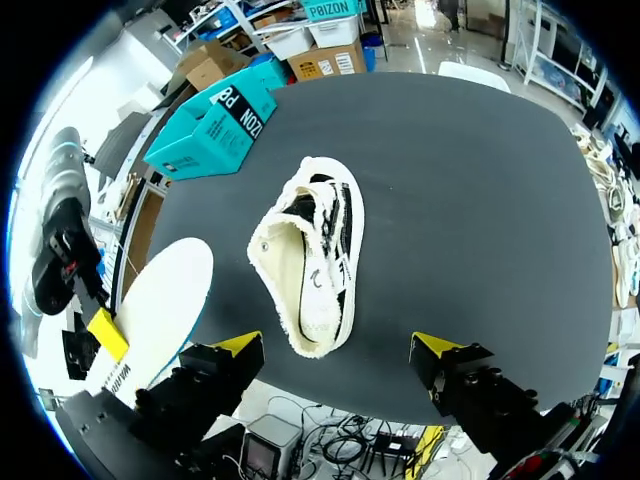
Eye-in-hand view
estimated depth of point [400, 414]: 8.0 inches.
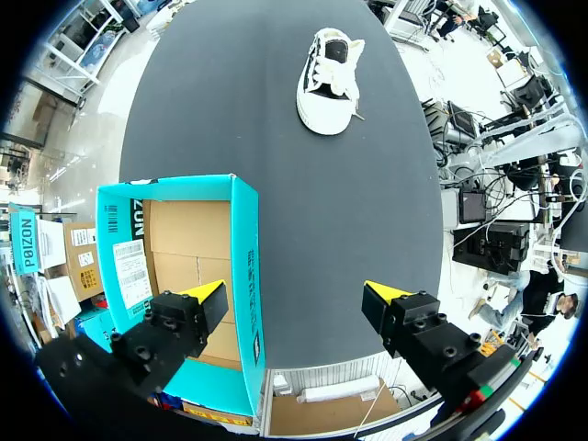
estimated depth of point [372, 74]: 12.4 inches.
